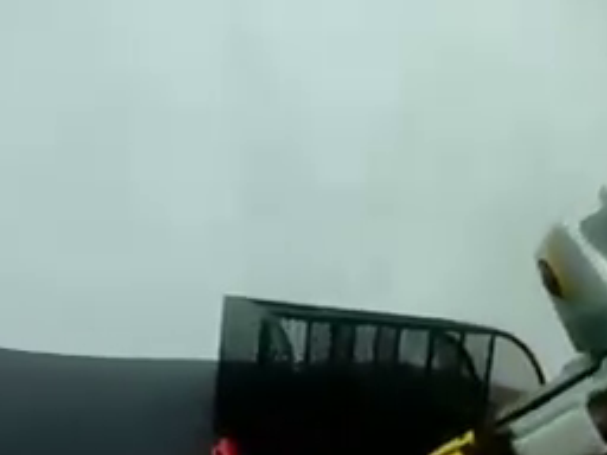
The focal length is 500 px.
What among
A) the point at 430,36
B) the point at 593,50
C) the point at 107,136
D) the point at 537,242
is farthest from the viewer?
the point at 593,50

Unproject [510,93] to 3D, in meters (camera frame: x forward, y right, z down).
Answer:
(0.931, 0.399, -0.281)

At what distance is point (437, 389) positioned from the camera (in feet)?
1.19

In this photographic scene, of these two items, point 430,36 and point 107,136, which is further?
point 430,36

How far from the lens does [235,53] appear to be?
659 millimetres

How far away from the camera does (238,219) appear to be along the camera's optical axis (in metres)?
0.67

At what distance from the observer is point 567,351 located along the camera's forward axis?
3.451 feet

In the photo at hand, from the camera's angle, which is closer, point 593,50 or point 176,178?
point 176,178

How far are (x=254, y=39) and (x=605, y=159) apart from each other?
3.117 feet

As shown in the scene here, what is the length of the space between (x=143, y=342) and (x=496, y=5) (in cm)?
88.2

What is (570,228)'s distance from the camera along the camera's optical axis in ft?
0.64

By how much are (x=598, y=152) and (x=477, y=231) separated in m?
0.50

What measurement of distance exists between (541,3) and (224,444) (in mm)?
1109

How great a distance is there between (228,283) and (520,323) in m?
0.64

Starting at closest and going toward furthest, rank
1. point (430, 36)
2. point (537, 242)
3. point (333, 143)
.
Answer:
point (333, 143) < point (430, 36) < point (537, 242)

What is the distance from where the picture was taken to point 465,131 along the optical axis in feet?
2.86

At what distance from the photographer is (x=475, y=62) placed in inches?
34.73

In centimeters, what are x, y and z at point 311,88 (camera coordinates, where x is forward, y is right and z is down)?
(71.9, 0.3, -20.0)

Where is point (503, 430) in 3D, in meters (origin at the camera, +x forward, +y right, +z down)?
(0.178, 0.078, 0.082)

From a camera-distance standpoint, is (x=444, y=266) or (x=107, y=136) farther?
(x=444, y=266)

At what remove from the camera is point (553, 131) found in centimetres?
100.1

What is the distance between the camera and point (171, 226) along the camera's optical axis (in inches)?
24.48

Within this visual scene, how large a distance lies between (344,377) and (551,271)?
0.16 meters
